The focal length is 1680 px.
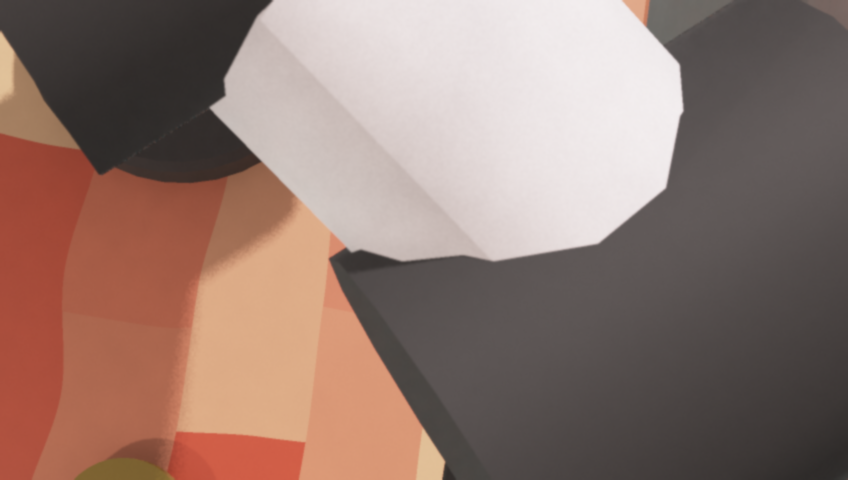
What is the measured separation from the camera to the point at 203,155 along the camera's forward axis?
0.756 metres

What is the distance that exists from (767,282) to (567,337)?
0.043 m

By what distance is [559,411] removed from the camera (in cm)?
33.9

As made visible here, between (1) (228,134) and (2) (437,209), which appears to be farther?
(1) (228,134)

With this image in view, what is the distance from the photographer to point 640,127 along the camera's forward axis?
0.353 m

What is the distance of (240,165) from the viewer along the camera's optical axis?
2.536 feet

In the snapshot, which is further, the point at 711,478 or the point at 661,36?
the point at 661,36

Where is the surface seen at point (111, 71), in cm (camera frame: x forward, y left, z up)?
(32.9, 6.1, 3.3)

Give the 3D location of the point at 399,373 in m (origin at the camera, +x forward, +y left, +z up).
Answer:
(0.403, 0.006, -0.032)

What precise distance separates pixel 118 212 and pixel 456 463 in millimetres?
415

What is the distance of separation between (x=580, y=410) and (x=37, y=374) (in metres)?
0.483

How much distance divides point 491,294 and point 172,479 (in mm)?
439

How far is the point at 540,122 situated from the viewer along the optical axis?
34.5 centimetres

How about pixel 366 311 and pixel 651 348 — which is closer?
pixel 651 348

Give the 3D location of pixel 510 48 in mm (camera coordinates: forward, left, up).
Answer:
(343, -18, 39)

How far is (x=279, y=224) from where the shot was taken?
0.789 m

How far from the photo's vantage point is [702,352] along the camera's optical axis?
1.121 feet

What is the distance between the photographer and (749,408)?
0.347 meters

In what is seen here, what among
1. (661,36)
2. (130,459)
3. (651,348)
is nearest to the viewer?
(651,348)

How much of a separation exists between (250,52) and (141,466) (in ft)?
1.439

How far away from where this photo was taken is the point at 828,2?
88.5 cm

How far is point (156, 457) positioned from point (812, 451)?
0.463 metres

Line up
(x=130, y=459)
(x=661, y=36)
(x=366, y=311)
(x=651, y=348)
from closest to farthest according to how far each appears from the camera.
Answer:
(x=651, y=348) < (x=366, y=311) < (x=130, y=459) < (x=661, y=36)
